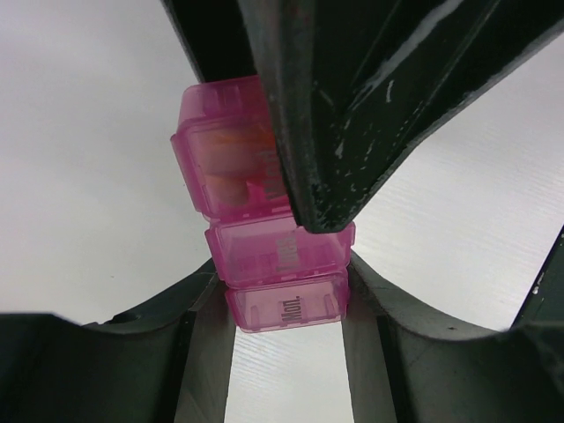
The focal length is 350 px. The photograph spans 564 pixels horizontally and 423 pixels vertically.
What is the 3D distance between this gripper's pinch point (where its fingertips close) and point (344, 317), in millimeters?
39

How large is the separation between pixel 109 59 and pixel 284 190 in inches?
8.38

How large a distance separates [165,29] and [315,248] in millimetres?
206

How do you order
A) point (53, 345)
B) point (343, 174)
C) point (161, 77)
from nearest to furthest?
point (53, 345) < point (343, 174) < point (161, 77)

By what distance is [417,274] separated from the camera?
25.8 centimetres

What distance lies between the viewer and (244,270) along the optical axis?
9.8cm

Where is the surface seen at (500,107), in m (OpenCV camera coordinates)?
(0.152, -0.075, 0.242)

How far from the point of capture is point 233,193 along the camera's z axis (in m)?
0.080

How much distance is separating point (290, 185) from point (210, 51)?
1.59 inches

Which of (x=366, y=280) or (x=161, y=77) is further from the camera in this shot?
(x=161, y=77)

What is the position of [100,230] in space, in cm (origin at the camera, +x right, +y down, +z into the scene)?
(-13.4, 1.3, 24.5)

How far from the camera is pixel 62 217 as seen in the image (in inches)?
9.56

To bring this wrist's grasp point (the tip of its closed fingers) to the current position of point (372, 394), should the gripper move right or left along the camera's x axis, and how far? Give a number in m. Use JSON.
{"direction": "right", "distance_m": 0.020}

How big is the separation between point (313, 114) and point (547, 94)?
0.274 meters

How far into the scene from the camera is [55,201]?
24.1 cm

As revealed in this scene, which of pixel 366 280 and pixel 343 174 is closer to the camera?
pixel 343 174

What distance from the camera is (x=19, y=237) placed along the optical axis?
0.800 feet

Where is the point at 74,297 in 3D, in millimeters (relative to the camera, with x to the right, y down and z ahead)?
(-156, 63, 251)

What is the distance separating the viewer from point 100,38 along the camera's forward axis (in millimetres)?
227

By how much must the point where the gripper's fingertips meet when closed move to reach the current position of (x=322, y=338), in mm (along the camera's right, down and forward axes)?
(27, 78, 113)

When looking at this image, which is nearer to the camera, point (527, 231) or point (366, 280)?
point (366, 280)

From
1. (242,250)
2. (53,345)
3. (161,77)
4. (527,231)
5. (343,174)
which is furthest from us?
(527,231)

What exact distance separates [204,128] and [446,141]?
21.9 cm

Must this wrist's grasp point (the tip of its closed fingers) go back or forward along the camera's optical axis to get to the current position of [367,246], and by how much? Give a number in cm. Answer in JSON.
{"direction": "forward", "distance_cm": 10.4}

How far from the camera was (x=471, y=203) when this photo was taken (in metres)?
0.251

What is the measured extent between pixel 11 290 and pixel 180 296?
0.238 metres

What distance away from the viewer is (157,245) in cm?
24.8
